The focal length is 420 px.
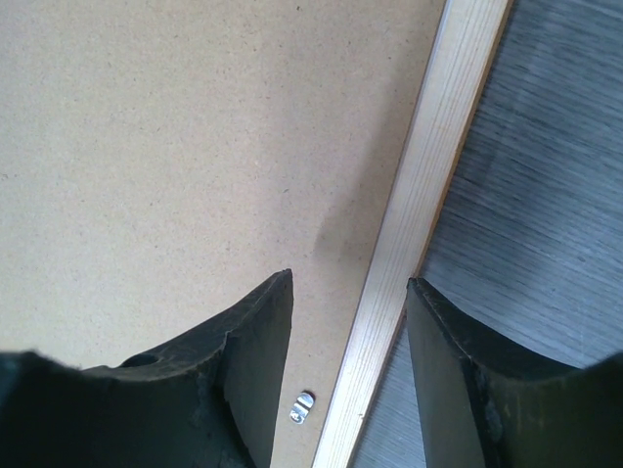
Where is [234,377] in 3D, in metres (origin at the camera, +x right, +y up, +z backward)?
(-0.014, -0.027, -0.081)

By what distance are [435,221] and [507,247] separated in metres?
0.03

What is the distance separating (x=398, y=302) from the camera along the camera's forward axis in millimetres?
165

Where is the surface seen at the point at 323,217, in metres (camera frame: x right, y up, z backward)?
(0.005, 0.006, -0.167)

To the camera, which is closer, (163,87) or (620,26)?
(620,26)

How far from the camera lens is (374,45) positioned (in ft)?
0.46

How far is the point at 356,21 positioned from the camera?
139 millimetres

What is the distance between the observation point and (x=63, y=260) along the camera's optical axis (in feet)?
0.79

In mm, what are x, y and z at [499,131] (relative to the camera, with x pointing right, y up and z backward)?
(62, 34, -133)

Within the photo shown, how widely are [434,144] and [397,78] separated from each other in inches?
0.99

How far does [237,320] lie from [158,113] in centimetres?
11.5

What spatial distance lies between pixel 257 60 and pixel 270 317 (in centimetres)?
9.6

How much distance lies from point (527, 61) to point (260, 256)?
0.406 ft

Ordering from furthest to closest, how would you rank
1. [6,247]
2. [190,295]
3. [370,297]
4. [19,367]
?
[6,247], [190,295], [370,297], [19,367]

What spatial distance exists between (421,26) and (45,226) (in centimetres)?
21.4

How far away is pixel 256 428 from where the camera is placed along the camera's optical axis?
0.326ft

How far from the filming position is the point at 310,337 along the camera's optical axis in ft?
0.62

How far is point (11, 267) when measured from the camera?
26.5 cm

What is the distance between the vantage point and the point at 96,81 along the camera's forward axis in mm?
189

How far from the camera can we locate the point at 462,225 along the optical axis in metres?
0.15

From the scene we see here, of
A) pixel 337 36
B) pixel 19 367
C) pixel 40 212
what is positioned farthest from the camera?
pixel 40 212

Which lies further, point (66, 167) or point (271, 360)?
point (66, 167)

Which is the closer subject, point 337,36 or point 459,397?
point 459,397
